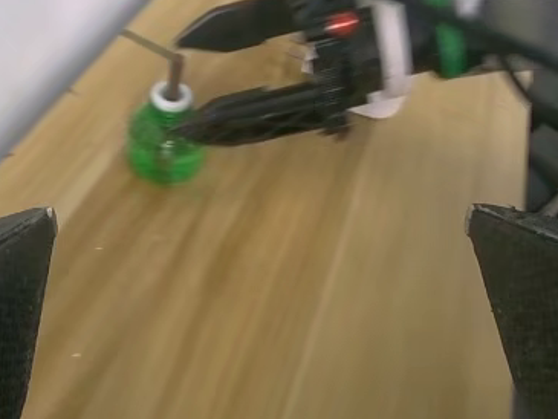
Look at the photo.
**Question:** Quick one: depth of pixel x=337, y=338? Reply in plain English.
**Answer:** I'd estimate 0.312 m.

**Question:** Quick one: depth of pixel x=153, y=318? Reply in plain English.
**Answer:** I'd estimate 0.293 m.

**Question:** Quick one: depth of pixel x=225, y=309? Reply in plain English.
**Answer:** I'd estimate 0.306 m.

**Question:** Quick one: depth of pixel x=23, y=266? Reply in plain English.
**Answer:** I'd estimate 0.084 m.

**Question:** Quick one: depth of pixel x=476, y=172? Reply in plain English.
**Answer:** I'd estimate 0.418 m.

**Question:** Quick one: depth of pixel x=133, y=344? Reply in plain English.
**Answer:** I'd estimate 0.282 m.

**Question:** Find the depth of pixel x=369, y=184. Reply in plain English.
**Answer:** Somewhere near 0.386 m.

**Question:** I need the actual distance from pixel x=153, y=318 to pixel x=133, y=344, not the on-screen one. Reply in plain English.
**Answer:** approx 0.017 m

